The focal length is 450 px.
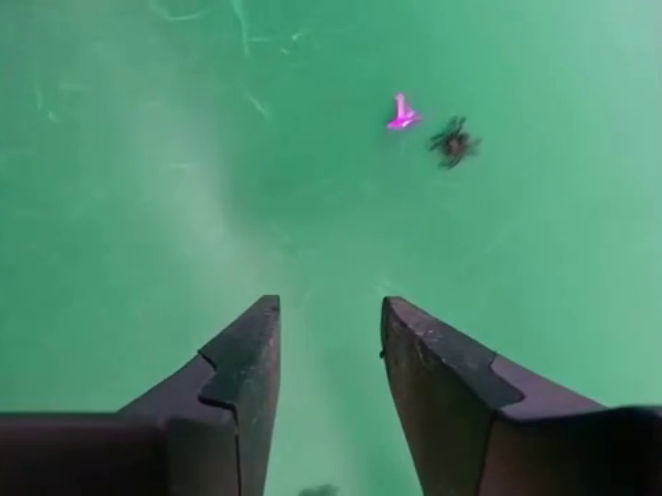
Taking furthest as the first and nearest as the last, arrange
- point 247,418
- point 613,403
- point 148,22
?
point 613,403, point 148,22, point 247,418

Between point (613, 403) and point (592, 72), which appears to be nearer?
point (592, 72)

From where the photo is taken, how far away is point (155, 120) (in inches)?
11.21

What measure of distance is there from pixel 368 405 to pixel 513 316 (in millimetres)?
127

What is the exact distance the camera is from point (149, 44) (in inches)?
10.88

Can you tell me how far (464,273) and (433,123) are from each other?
108 mm

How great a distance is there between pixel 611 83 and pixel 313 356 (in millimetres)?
279

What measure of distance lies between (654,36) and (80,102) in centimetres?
38.2

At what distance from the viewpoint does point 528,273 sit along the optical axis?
13.16 inches

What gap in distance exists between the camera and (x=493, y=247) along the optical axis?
1.075 ft

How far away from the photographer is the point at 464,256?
327mm

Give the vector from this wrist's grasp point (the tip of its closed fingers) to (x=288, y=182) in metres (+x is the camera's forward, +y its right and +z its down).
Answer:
(0.193, -0.032, -0.063)

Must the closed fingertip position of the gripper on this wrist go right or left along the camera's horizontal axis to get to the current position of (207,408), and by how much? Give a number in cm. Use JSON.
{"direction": "left", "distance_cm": 1.9}

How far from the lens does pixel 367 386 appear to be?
33.7 cm

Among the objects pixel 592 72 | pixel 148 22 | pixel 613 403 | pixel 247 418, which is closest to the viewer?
pixel 247 418

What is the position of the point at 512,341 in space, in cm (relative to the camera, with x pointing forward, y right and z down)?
(34.3, 13.5, 7.0)

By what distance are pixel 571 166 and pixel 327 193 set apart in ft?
0.565

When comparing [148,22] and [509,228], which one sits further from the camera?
[509,228]

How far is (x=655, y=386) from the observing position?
0.364 metres

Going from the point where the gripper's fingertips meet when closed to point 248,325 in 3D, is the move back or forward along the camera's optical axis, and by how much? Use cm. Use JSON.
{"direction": "back", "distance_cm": 2.4}

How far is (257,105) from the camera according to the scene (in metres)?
0.291

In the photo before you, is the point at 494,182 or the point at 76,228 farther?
the point at 494,182

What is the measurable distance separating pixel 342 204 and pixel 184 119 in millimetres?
119

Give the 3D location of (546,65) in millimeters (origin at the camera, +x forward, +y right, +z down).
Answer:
(308, 144, -122)

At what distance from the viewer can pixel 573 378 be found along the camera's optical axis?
0.354 m

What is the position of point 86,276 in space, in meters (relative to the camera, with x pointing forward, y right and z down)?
(0.297, -0.169, 0.020)

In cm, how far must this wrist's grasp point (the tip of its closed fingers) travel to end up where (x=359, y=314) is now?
21.9
